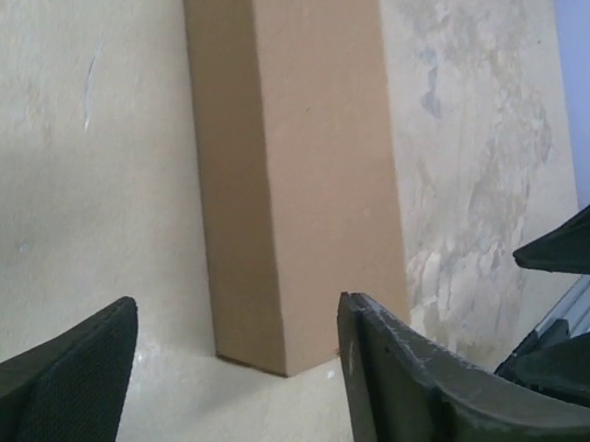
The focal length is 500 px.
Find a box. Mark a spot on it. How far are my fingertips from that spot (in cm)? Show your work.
Where the fingertips would meet: pixel (245, 300), depth ≈ 14.8 cm
Box: pixel (282, 7), depth ≈ 20.9 cm
Ahead = object depth - fingertip depth = 20.9 - 14.8 = 6.1 cm
Right of the fingertips ≈ 1.3 cm
Down from the fingertips ≈ -11.2 cm
Total distance = sqrt(ahead^2 + right^2 + down^2) = sqrt(6.1^2 + 1.3^2 + (-11.2)^2) = 12.8 cm
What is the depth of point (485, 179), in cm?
46.4
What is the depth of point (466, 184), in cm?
43.6
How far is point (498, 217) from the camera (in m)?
0.48
